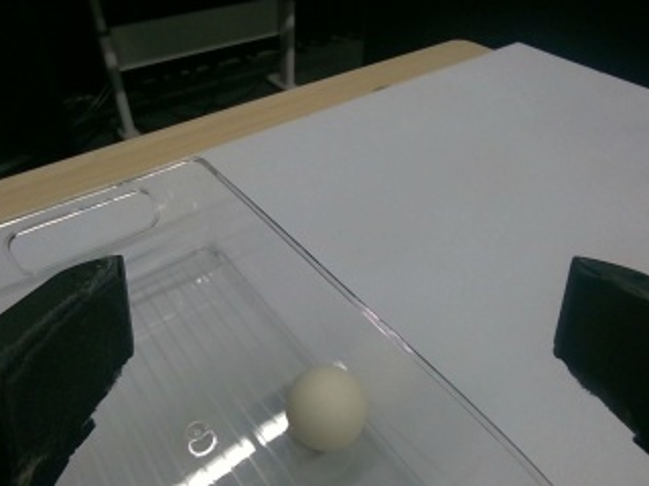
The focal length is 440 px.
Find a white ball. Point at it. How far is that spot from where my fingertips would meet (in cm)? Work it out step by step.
Where the fingertips would meet: pixel (341, 272), depth ≈ 11.4 cm
White ball: pixel (327, 399), depth ≈ 20.6 cm
Ahead = object depth - fingertip depth = 20.6 - 11.4 = 9.2 cm
Right of the fingertips ≈ 0.1 cm
Down from the fingertips ≈ 6.6 cm
Distance = √(ahead² + right² + down²) = √(9.2² + 0.1² + 6.6²) = 11.3 cm
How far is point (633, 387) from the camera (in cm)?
7.2
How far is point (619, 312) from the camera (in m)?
0.074
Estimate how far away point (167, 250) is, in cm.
33.1
